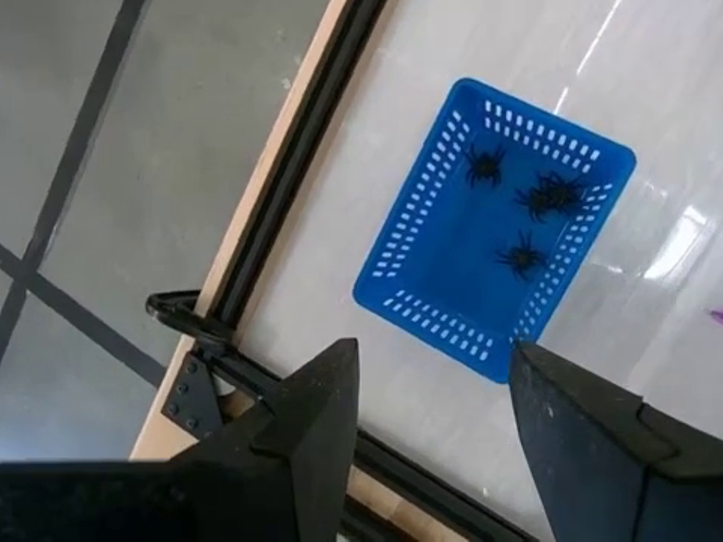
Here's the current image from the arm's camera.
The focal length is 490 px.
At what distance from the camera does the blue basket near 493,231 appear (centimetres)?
33.3cm.
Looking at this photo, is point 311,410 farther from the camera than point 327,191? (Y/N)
N.
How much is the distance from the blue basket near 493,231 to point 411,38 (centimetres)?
15.2cm.
